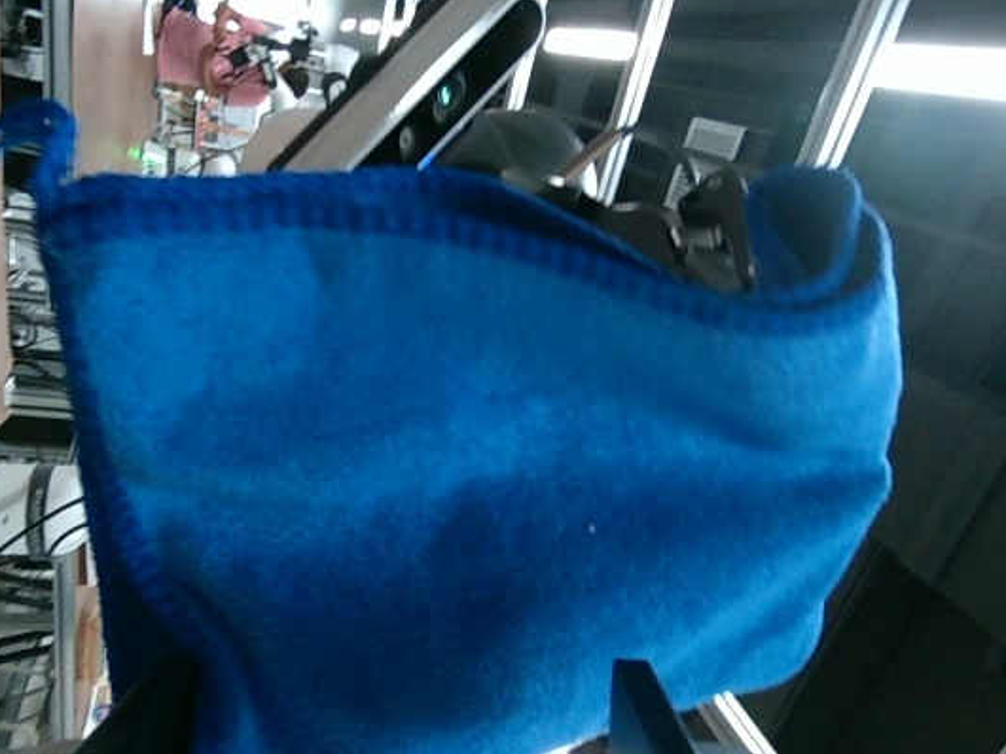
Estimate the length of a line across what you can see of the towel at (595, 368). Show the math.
Physical span ~ 17.6 cm
Edges: (87, 507), (893, 287)
Span in the image = sqrt((893 - 87)**2 + (507 - 287)**2) = 835 px
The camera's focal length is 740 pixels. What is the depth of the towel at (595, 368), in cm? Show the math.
Distance from the camera = focal length * physical span / span in the image = 740 * 17.6 / 835 = 15.6 cm
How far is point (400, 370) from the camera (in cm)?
14.5
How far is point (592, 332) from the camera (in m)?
0.15
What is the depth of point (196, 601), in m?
0.14
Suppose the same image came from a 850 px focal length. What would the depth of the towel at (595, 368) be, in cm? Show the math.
Distance from the camera = focal length * physical span / span in the image = 850 * 17.6 / 835 = 17.9 cm
